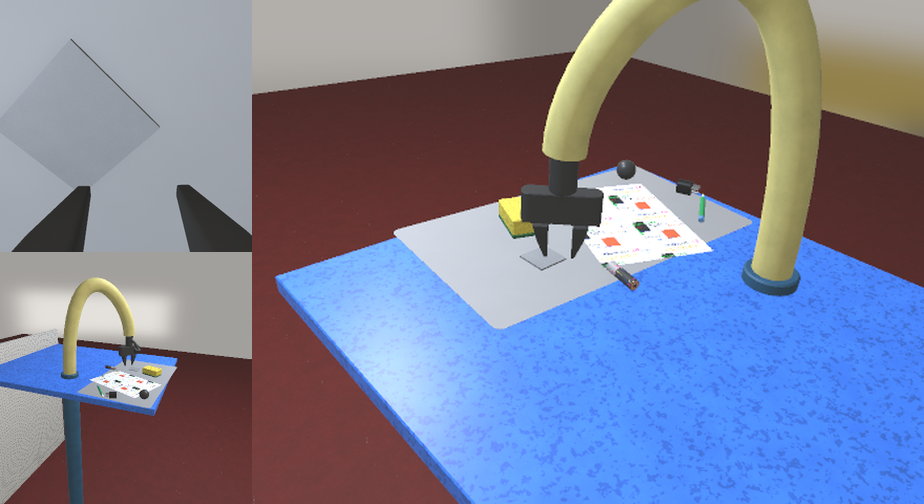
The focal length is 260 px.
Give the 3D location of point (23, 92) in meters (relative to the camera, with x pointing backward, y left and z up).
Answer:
(-0.115, 0.045, 0.015)

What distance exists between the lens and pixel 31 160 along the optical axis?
0.13 meters

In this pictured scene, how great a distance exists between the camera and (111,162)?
129mm

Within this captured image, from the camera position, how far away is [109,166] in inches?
5.13

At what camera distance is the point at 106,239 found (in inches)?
6.06

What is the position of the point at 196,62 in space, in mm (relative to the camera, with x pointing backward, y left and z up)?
(-113, -30, 27)

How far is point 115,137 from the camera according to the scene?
4.88 inches

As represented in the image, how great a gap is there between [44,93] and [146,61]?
4.6cm

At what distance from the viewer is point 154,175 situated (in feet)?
0.45

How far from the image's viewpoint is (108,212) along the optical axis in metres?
0.15

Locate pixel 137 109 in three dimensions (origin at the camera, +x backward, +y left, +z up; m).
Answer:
(-0.118, -0.005, 0.007)

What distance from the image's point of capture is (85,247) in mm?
157

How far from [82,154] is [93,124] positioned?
0.02 metres

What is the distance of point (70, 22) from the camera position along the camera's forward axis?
0.350 ft
